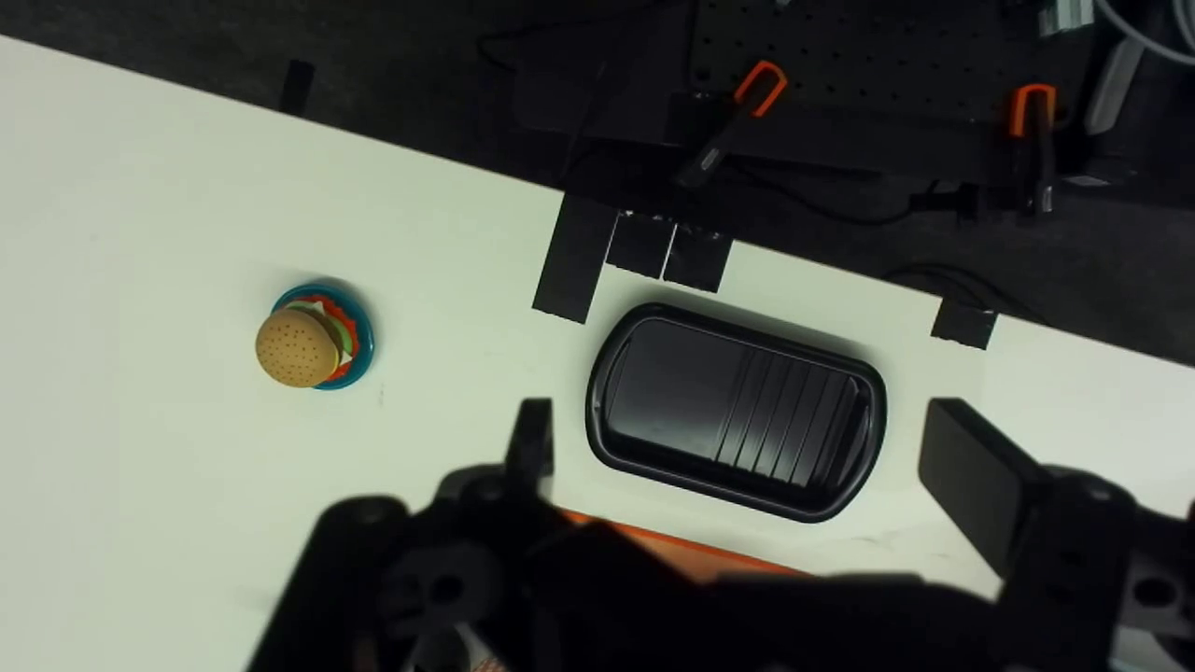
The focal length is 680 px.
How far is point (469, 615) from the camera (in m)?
0.117
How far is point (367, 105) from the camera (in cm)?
139.9
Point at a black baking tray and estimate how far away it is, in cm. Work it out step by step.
Pixel: (729, 412)
Endpoints: (592, 373), (876, 454)
Span in the image = sqrt((876 - 592)^2 + (454 - 373)^2) = 295 px
True span: about 26.1 cm
Depth = focal length * true span / span in the image = 680 * 26.1 / 295 = 60.2 cm
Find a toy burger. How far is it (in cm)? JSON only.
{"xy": [299, 347], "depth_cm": 57.2}
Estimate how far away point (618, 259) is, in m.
0.606
